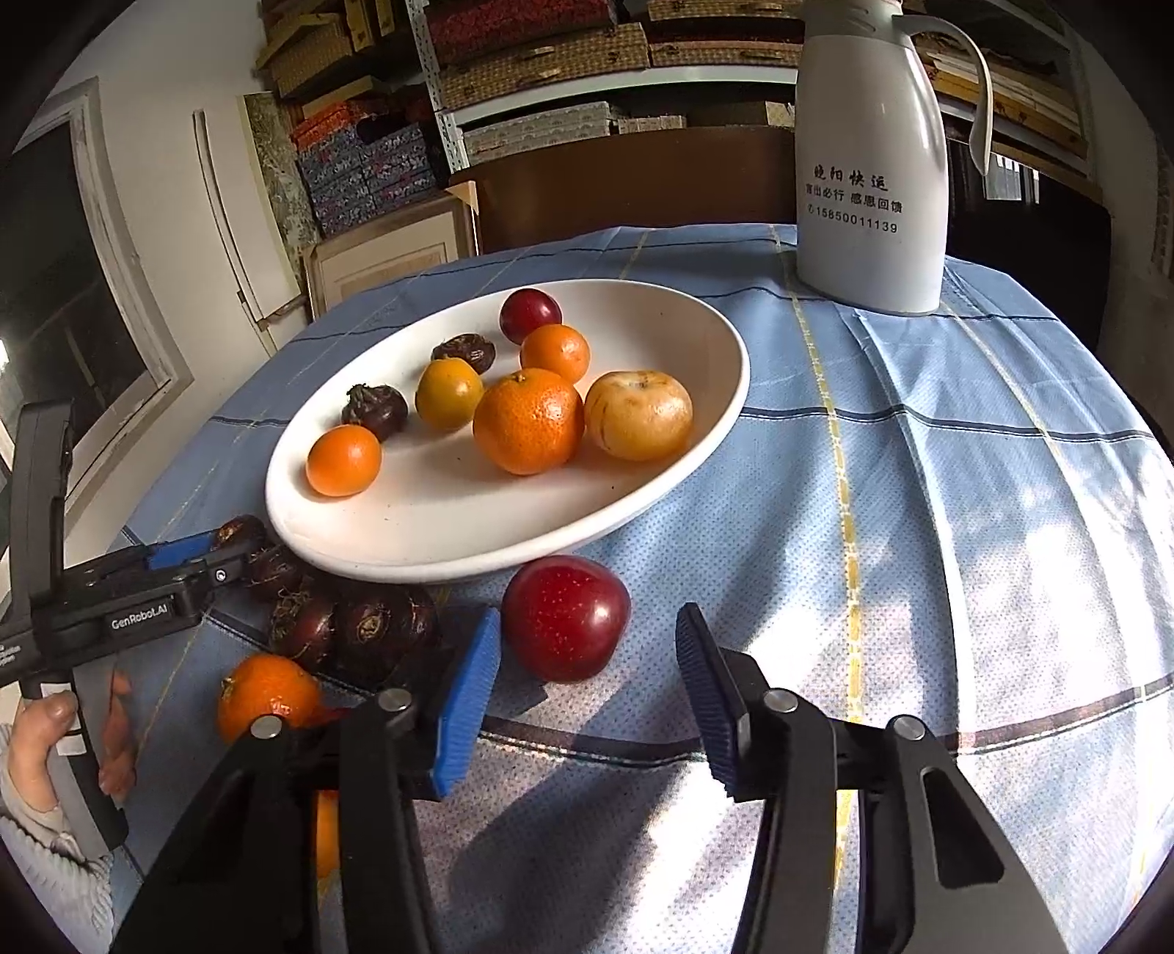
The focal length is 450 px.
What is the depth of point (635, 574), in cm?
16.0
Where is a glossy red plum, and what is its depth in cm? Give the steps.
Location: (566, 618)
Endpoints: (533, 675), (590, 560)
Size in pixels = √((590 − 533)² + (675 − 560)²) = 128 px
True size ≈ 3.7 cm
Depth = focal length × true size / size in pixels = 450 × 3.7 / 128 = 13.0 cm
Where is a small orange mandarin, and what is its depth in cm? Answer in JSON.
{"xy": [268, 694], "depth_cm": 10.8}
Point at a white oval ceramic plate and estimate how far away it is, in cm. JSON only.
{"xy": [353, 544], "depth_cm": 17.3}
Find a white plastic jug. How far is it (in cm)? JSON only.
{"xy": [870, 162], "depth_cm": 20.6}
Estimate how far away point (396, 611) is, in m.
0.142
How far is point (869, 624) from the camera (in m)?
0.127
